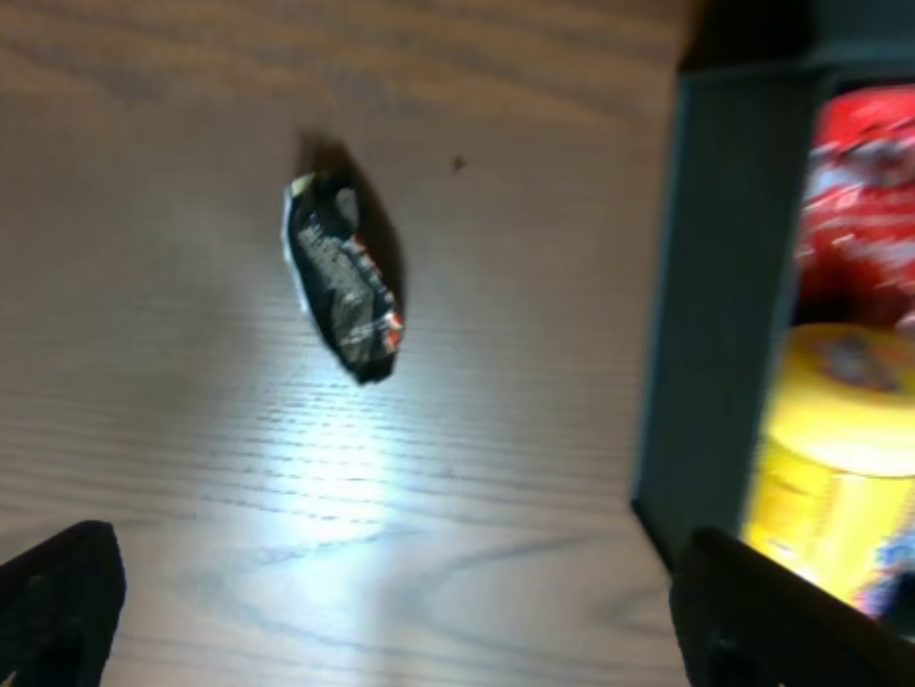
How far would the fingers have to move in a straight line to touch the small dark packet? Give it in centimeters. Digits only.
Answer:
14.6
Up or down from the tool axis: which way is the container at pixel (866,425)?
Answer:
down
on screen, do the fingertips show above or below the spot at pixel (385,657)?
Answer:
above
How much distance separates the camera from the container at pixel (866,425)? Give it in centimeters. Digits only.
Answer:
17.2
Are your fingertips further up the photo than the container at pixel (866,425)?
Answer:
no
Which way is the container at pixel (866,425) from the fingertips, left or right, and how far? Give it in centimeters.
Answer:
12.9 to the right
